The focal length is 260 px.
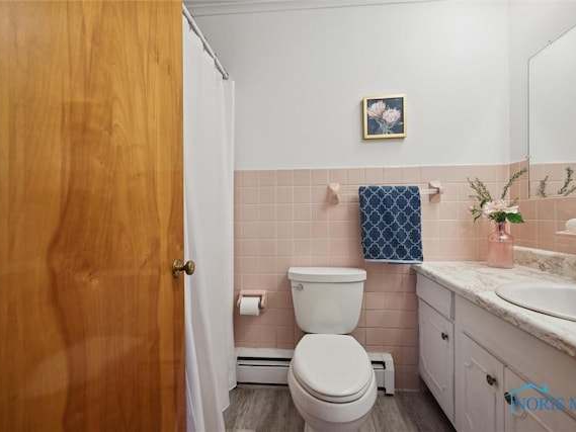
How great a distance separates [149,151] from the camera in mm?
697

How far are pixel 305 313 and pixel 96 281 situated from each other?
1.11 m

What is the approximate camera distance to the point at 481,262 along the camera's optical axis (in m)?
1.50

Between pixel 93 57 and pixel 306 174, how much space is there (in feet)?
3.98

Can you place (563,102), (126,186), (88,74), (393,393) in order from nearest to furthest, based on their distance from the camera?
(88,74)
(126,186)
(563,102)
(393,393)

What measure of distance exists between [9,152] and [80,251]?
20 cm

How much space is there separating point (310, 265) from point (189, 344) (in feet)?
2.67

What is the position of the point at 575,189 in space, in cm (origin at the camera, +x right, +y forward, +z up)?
(126, 113, 11)

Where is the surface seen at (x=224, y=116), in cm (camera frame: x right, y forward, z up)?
(-36, 149, 56)

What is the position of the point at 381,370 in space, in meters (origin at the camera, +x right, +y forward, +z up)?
(0.53, 1.50, -0.88)

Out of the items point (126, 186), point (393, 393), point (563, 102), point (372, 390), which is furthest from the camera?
point (393, 393)

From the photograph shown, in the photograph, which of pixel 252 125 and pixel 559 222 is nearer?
pixel 559 222

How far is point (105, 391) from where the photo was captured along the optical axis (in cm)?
56

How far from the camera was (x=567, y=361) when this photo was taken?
0.61 metres

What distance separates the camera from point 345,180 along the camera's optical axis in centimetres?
161

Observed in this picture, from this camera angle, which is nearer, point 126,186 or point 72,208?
point 72,208

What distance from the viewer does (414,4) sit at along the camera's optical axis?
61.1 inches

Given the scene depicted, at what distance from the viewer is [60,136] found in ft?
1.48

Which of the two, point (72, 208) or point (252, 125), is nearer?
point (72, 208)

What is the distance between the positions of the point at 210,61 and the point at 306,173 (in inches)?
30.8

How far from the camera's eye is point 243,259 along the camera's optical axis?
5.46 feet

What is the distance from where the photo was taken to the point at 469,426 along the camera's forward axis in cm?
103

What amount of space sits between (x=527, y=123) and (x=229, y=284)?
6.08ft
